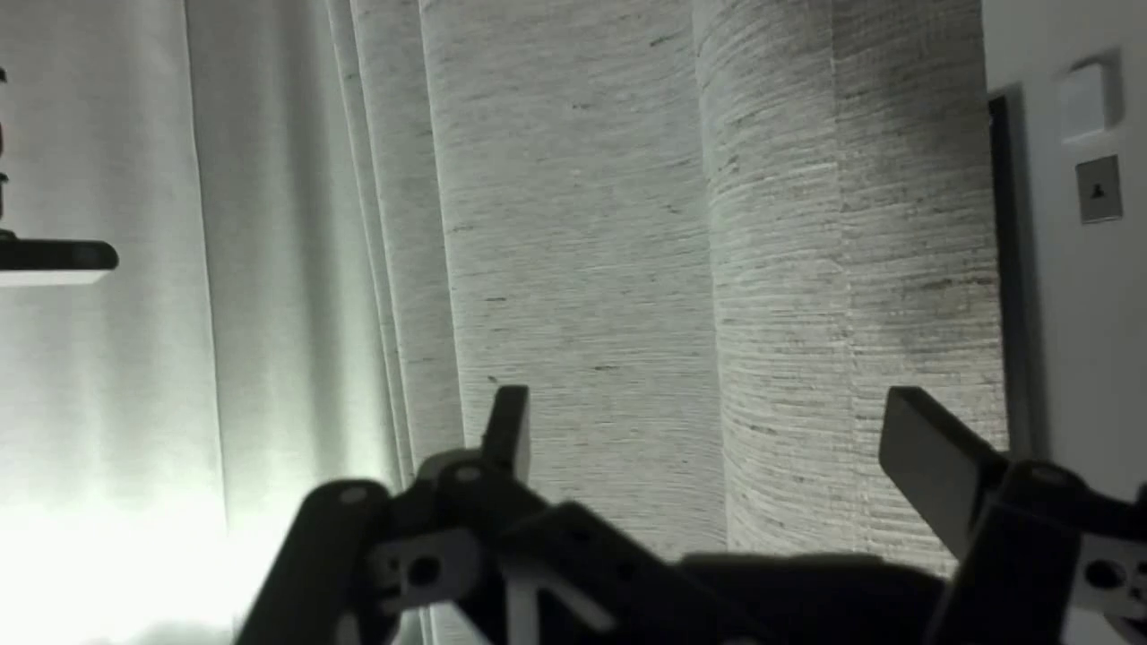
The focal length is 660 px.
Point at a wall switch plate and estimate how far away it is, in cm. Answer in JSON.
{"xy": [1097, 173], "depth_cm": 106.0}
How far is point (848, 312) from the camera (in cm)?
18.3
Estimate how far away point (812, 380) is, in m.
0.194
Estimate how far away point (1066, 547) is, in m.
0.089
